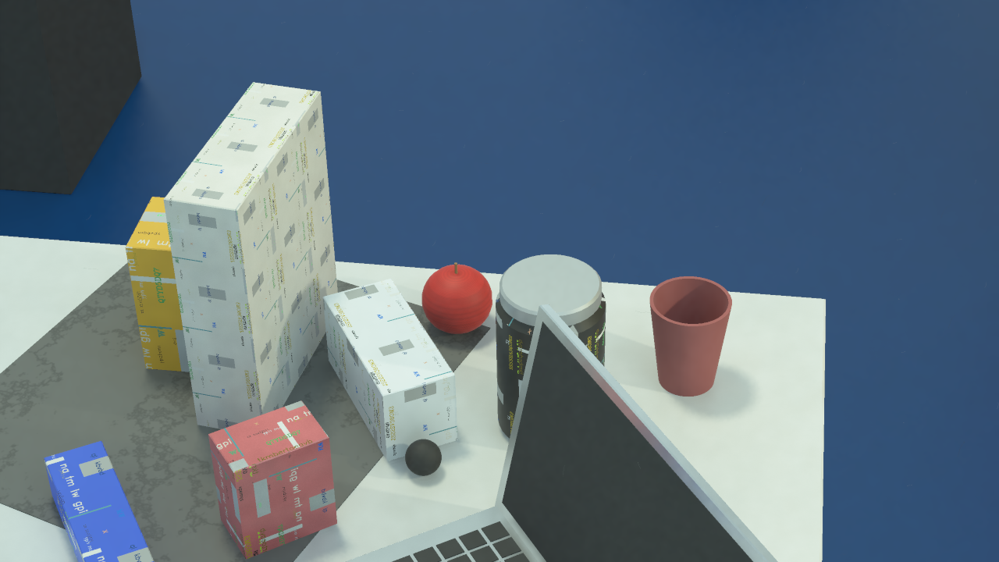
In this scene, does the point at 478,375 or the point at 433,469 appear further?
the point at 478,375

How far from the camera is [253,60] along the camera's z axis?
10.478 feet

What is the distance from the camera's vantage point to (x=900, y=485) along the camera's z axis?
2317 millimetres

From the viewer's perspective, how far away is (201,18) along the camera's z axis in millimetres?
3318

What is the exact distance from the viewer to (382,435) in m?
1.47

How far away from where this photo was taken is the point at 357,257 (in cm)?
272.5

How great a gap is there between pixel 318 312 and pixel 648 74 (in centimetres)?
164.7

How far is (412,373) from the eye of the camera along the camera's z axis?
4.781ft

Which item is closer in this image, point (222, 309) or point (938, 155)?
point (222, 309)

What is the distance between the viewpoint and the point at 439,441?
4.885 feet

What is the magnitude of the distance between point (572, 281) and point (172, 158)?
5.366 ft

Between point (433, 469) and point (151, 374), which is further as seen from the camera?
point (151, 374)

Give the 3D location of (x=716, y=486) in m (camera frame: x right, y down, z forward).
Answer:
(0.171, 0.162, 1.451)

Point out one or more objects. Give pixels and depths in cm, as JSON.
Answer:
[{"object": "ball", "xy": [423, 457], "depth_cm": 144.8}]

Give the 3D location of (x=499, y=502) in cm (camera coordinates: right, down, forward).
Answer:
(0.0, 17.0, 141.6)

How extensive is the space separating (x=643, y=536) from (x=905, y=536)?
109.0 cm

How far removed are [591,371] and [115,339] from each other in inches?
20.53

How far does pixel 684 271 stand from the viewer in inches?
105.68
